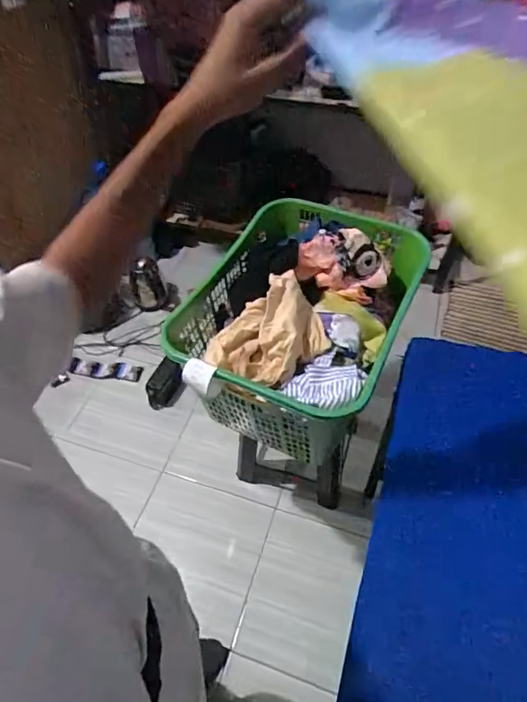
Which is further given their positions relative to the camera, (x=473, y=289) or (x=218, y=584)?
(x=473, y=289)

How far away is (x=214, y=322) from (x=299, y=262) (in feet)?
0.776

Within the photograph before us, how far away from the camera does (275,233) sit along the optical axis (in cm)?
118.0

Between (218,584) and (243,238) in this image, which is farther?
(218,584)

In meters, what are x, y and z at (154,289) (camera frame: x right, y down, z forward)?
(-0.461, -0.259, 1.943)

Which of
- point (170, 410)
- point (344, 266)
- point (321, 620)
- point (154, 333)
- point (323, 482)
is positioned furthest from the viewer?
point (154, 333)

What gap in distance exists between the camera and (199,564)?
1386 mm

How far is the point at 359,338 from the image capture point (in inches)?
38.35

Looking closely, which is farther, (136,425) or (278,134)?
(136,425)

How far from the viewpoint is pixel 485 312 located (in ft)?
6.523

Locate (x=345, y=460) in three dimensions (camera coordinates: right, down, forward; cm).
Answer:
(25.7, 34.3, 144.7)

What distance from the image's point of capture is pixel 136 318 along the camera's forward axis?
77.16 inches

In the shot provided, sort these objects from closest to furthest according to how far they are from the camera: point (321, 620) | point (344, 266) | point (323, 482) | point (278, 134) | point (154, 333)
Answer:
point (344, 266)
point (278, 134)
point (321, 620)
point (323, 482)
point (154, 333)

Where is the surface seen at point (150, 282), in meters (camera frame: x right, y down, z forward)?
(-0.474, -0.286, 1.934)

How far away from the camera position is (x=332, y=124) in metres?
1.049

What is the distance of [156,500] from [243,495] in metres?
0.295

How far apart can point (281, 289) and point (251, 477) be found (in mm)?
793

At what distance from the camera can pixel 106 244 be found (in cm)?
188.2

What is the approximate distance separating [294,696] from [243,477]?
0.591 m

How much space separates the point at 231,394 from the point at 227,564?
72.4 centimetres

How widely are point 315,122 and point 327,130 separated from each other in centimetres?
3.3

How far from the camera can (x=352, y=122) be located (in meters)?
1.005

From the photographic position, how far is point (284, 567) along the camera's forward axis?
1.357 meters
